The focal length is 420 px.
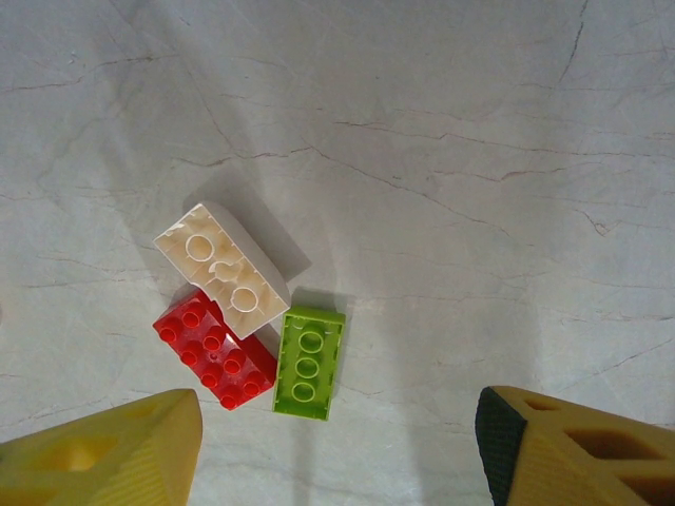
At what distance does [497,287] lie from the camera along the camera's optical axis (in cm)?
21.2

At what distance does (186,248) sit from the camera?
0.192 m

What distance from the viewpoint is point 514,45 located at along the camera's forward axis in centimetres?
17.5

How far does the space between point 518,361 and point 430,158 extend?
0.400ft

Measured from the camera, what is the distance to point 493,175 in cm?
19.3

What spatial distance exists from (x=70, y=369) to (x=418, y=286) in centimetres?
21.2

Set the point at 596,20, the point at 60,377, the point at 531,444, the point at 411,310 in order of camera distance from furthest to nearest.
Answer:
1. the point at 60,377
2. the point at 411,310
3. the point at 596,20
4. the point at 531,444

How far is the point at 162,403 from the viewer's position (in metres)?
0.081

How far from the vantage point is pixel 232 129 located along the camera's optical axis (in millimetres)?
194

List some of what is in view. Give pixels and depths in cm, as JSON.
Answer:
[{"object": "green brick", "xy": [308, 363], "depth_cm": 22.5}, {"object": "red brick", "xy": [216, 353], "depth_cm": 21.4}, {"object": "pale brick", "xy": [222, 269], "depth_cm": 19.6}]

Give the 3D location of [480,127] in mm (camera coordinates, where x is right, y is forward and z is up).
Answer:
(67, 187, 58)

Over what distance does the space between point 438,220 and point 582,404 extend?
13.9cm

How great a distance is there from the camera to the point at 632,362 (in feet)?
0.726

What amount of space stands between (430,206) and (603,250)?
0.088m

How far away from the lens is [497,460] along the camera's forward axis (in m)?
0.084

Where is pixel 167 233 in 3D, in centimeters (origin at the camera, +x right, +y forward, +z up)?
(-7.6, 19.0, 1.0)

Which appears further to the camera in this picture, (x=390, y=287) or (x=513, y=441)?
(x=390, y=287)
